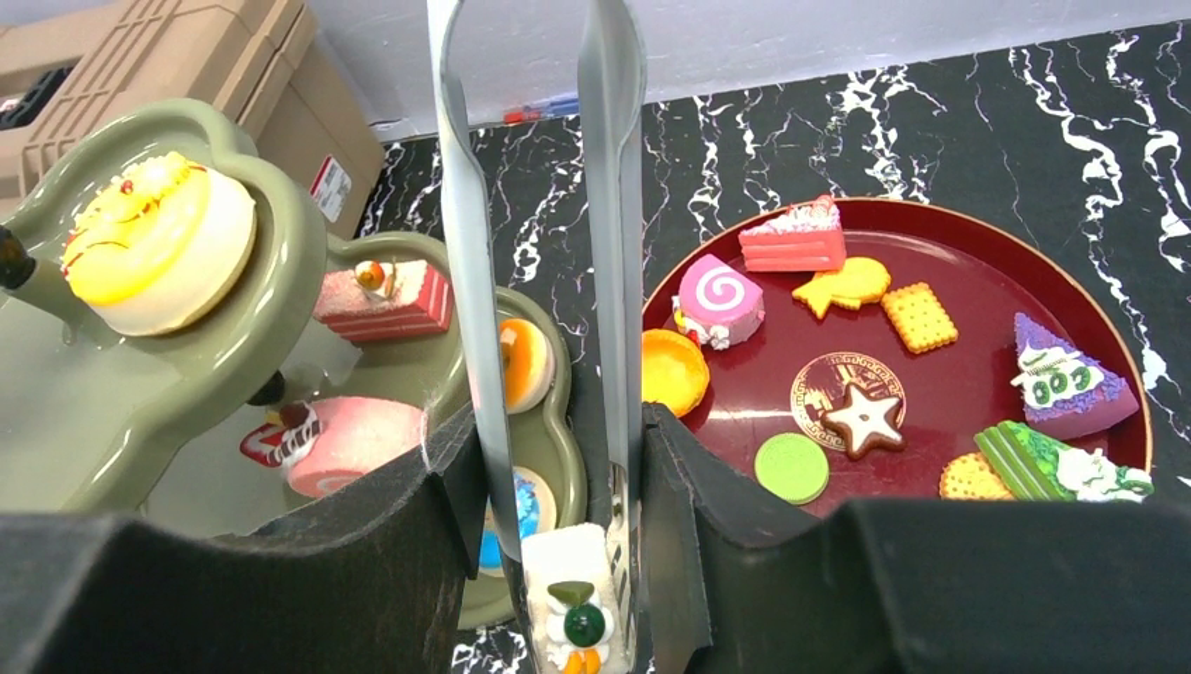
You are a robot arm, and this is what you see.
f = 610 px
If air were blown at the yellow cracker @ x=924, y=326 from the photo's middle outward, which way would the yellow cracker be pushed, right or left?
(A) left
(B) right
(B) right
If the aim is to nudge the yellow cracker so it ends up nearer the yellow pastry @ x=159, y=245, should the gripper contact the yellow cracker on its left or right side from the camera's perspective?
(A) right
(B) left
(A) right
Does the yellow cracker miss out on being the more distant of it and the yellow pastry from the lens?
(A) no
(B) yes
(A) no
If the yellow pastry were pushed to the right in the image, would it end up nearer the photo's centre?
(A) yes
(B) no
(A) yes
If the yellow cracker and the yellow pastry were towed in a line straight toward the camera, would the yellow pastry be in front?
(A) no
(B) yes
(B) yes
